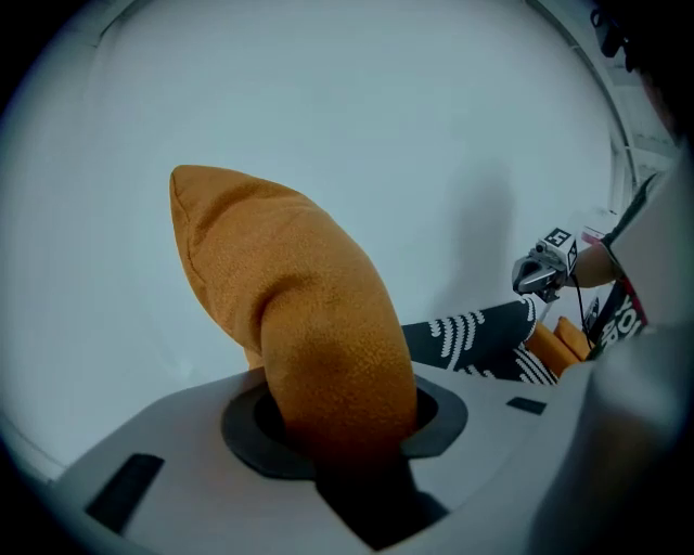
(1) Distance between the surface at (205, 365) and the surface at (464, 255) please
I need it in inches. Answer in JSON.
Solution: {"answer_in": 54.0}
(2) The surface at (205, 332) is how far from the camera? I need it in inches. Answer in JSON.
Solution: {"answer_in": 22.7}
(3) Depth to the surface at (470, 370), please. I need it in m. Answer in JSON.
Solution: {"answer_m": 0.669}
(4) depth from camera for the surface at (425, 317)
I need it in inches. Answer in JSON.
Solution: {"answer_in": 26.3}
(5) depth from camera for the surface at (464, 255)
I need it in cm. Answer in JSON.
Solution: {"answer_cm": 55.6}
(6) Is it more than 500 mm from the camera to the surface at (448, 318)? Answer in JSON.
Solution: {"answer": true}
